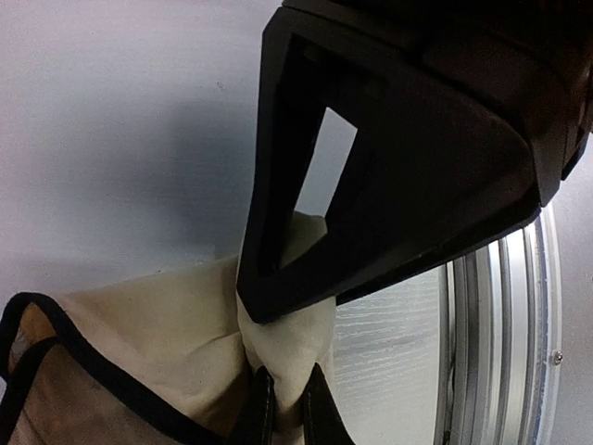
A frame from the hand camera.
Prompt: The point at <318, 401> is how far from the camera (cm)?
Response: around 7.0 cm

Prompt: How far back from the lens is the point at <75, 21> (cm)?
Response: around 11.4 cm

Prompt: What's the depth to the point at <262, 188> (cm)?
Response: around 7.9 cm

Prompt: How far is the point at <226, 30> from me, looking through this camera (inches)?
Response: around 5.4 in

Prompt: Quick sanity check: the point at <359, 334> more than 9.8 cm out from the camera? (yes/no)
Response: yes

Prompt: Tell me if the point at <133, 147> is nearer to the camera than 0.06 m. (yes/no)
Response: no

